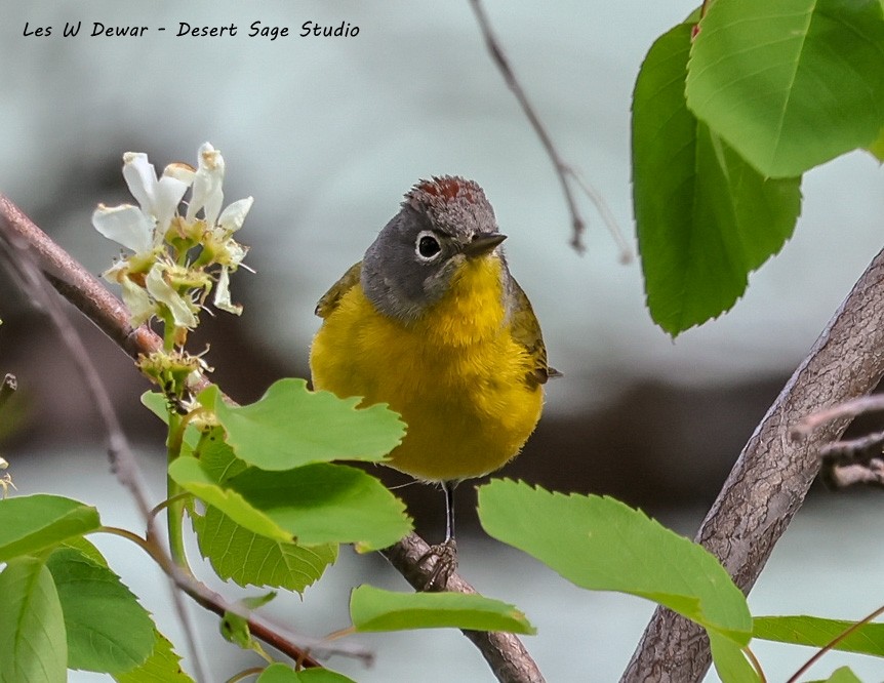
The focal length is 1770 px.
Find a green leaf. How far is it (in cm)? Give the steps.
Position in the image: (696, 200)
Edges: (663, 37), (718, 314)
Size in pixels = sqrt((718 - 663)^2 + (314 - 37)^2) = 282 px
Real size ≈ 6.1 cm
Distance from the camera = focal length * real size / size in pixels = 1770 * 6.1 / 282 = 38.3 cm
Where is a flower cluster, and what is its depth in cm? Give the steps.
Position in the image: (174, 241)
Edges: (174, 342), (176, 163)
Size in pixels = sqrt((176 - 174)^2 + (342 - 163)^2) = 179 px
Real size ≈ 3.3 cm
Distance from the camera = focal length * real size / size in pixels = 1770 * 3.3 / 179 = 32.6 cm
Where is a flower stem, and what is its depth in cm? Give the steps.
Position in the image: (176, 494)
Edges: (172, 408), (185, 570)
Size in pixels = sqrt((185 - 172)^2 + (570 - 408)^2) = 163 px
Real size ≈ 2.9 cm
Distance from the camera = focal length * real size / size in pixels = 1770 * 2.9 / 163 = 31.5 cm
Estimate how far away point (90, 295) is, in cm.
46.8
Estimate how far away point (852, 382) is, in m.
0.446
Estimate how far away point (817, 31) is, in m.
0.335
